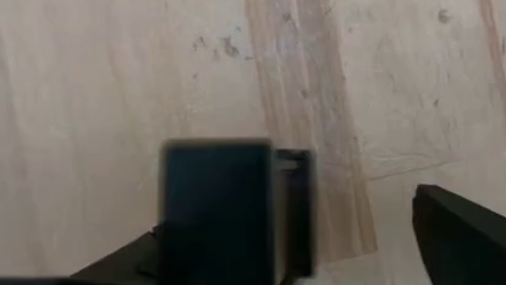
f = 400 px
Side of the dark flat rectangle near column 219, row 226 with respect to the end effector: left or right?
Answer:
Pretty sure it's left.
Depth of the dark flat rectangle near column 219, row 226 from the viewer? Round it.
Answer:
The dark flat rectangle near column 219, row 226 sits about 0.05 metres away.
